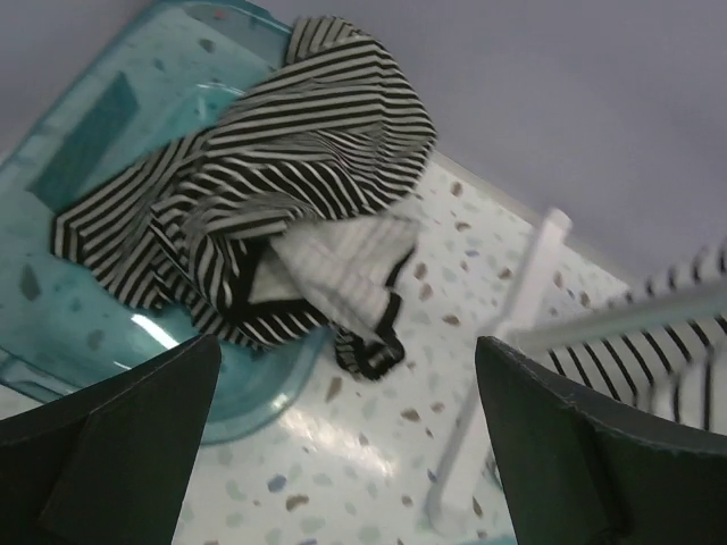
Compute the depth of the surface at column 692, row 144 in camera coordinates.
approximately 402 mm
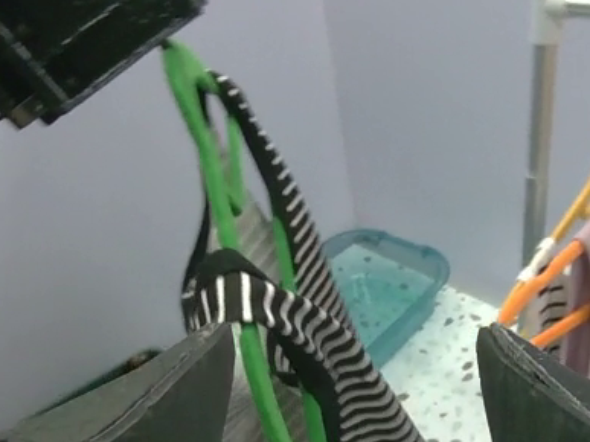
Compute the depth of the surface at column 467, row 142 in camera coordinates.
approximately 901 mm
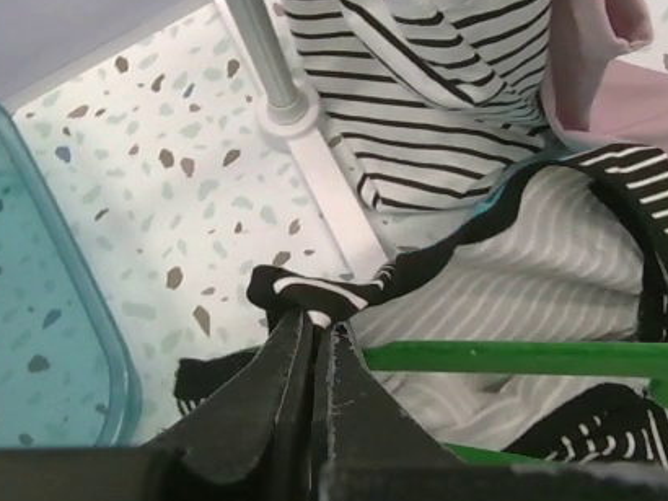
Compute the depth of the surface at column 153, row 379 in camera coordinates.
approximately 513 mm
